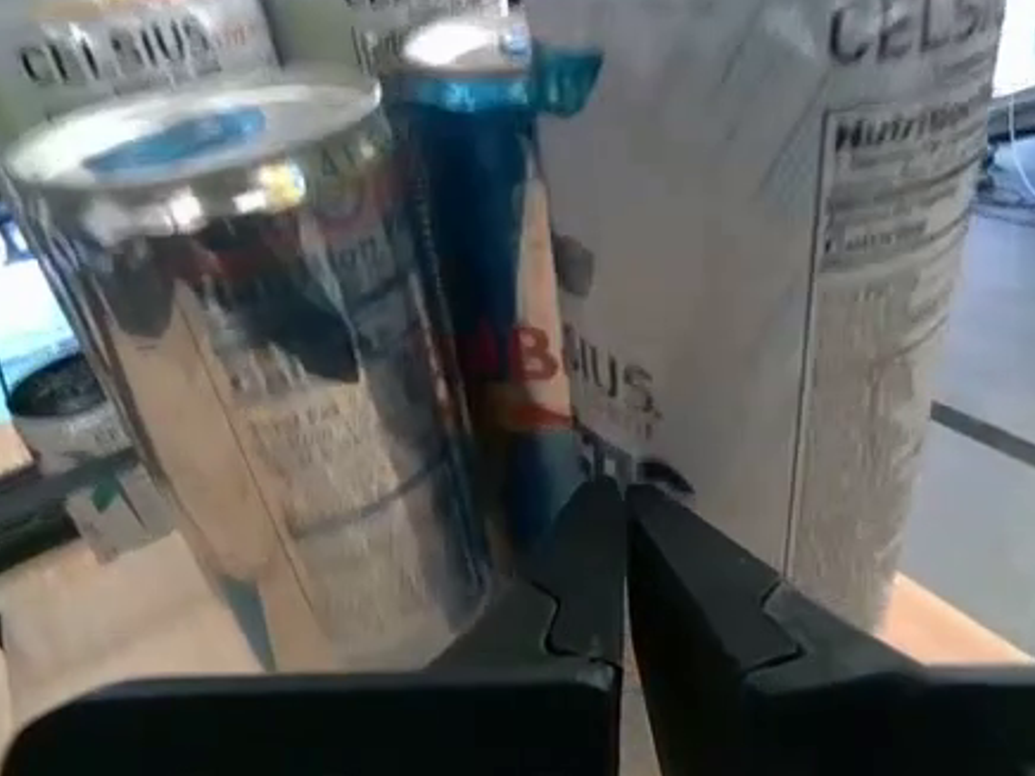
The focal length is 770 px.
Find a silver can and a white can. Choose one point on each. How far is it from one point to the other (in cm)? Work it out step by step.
Silver can: at (214, 202), depth ≈ 9.6 cm
White can: at (765, 79), depth ≈ 7.3 cm
Difference across the image ≈ 6.3 cm
Depth difference = 9.6 − 7.3 = 2.3 cm
Straight-line distance = √(difference across the image² + depth difference²) = √(6.3² + 2.3²) = 6.7 cm
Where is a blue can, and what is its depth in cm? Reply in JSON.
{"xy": [464, 77], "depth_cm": 11.2}
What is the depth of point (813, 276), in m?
0.083
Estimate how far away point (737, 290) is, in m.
0.085
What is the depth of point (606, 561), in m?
0.077
